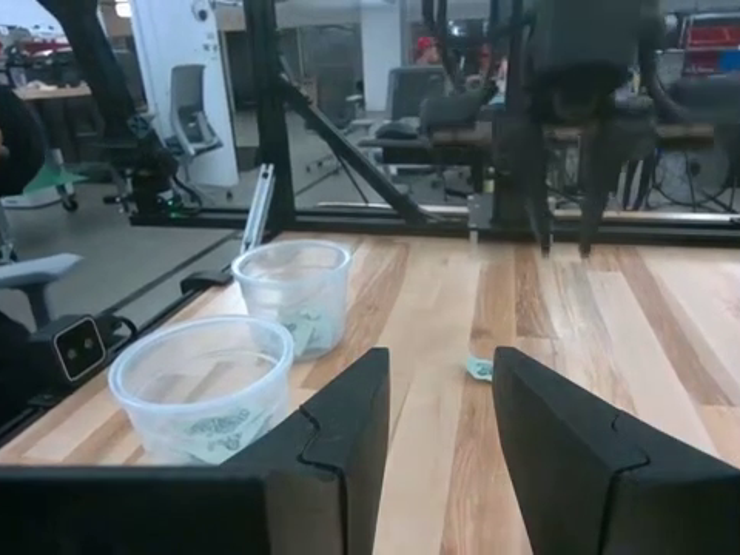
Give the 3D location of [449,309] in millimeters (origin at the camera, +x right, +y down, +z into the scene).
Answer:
(87, 34, 538)

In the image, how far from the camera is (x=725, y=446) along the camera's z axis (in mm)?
326

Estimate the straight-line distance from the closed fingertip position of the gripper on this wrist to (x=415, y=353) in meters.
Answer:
0.355

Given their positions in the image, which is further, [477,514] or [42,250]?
[42,250]

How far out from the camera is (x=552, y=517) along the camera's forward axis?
0.073m

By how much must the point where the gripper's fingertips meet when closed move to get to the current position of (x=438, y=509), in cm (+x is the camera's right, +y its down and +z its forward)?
(2.5, 12.0, 18.7)

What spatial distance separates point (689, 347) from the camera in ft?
1.447

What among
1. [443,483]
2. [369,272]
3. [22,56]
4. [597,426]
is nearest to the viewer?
[597,426]

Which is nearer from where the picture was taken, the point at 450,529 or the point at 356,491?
the point at 356,491

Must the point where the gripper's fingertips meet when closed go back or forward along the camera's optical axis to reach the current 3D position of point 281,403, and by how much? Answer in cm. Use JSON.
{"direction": "forward", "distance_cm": 20.1}

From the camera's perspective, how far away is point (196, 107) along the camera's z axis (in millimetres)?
3686

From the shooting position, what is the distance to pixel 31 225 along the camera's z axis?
3818 mm

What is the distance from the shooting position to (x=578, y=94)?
274 millimetres

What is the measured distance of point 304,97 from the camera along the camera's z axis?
0.740 metres

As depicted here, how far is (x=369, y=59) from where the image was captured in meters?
3.859

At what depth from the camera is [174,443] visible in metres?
0.274

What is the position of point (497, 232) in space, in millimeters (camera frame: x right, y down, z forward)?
(189, -67, 731)

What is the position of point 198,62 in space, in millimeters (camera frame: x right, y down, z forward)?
(-1240, -1559, 3678)

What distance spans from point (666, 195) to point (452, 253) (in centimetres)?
348.6

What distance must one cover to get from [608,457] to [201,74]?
411.1 centimetres

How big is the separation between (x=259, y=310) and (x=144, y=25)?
3904 millimetres

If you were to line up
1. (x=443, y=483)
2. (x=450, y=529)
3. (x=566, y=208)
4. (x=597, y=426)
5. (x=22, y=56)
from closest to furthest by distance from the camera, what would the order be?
(x=597, y=426)
(x=450, y=529)
(x=443, y=483)
(x=566, y=208)
(x=22, y=56)

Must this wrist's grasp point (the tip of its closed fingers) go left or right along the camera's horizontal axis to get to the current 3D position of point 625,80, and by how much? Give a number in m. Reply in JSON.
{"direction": "right", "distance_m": 0.120}

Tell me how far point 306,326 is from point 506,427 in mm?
354

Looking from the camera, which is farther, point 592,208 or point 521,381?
point 592,208

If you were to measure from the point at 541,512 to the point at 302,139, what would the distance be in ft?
2.823

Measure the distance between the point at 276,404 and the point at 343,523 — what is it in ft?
0.829
